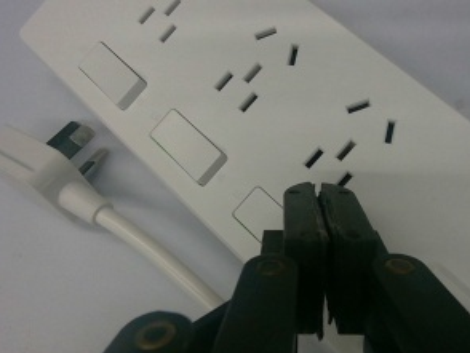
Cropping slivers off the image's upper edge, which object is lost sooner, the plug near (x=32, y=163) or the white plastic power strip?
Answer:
the white plastic power strip
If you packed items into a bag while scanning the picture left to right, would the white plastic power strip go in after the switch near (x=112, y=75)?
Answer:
yes
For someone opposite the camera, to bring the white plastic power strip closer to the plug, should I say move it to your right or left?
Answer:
right
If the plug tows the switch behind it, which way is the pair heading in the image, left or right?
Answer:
left
